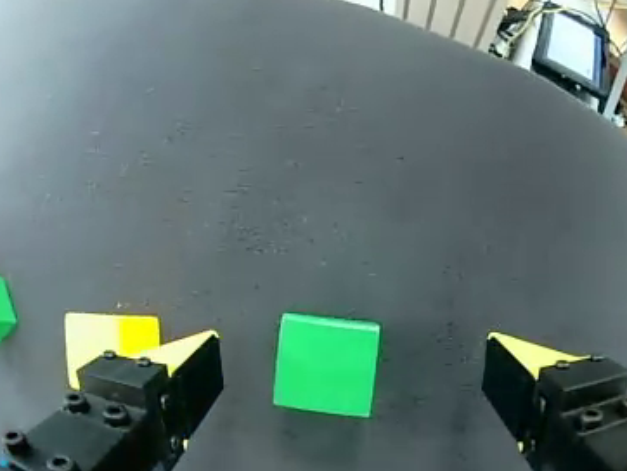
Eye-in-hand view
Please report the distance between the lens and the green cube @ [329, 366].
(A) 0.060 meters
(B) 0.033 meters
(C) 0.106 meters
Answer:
(C)
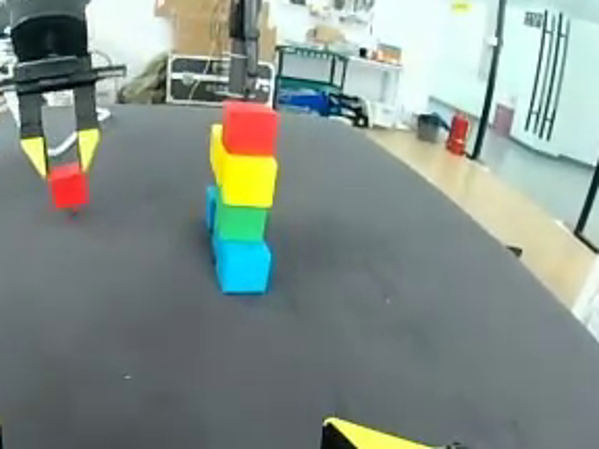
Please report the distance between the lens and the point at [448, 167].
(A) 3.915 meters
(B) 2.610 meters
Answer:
(A)
